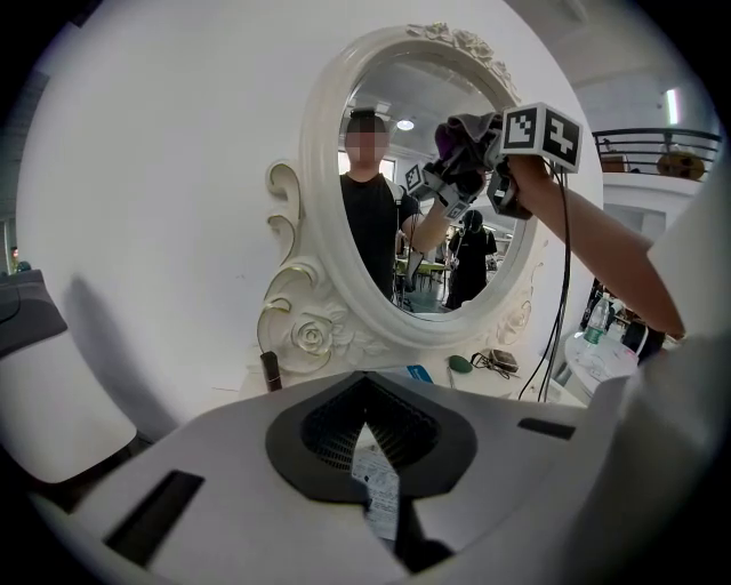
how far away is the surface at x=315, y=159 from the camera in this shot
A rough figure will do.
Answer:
17 cm
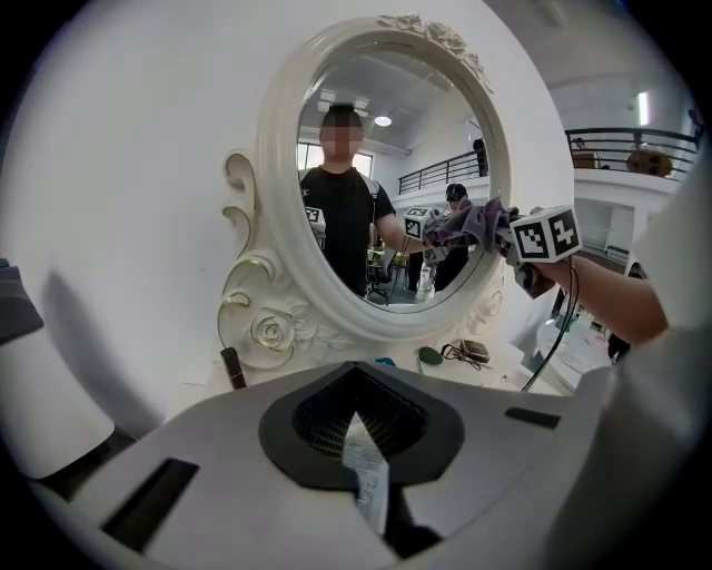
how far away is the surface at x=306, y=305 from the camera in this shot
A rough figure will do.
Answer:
23 cm
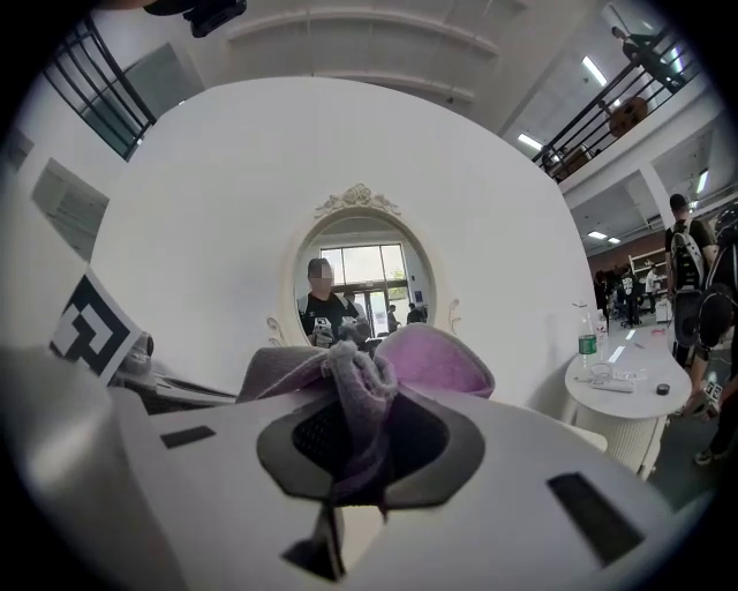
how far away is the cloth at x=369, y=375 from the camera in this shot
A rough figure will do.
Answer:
8 cm
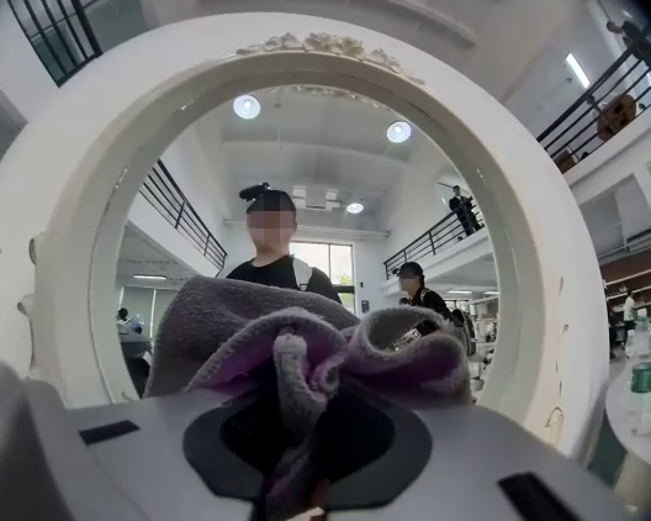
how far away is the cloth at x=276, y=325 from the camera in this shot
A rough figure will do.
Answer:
8 cm
